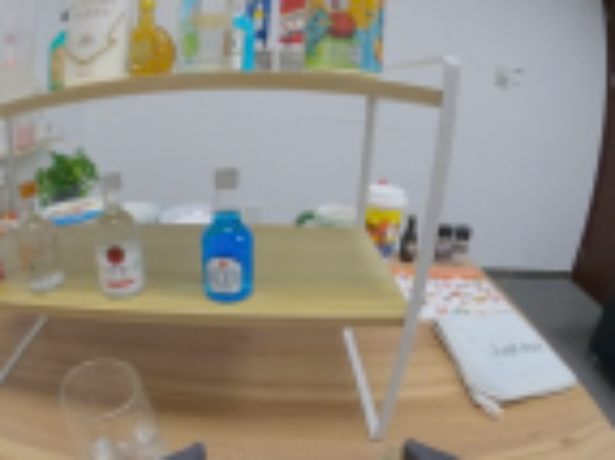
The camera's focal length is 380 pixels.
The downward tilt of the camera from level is 21 degrees.
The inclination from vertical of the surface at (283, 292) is 89 degrees.
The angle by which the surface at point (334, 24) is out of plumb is 0 degrees.
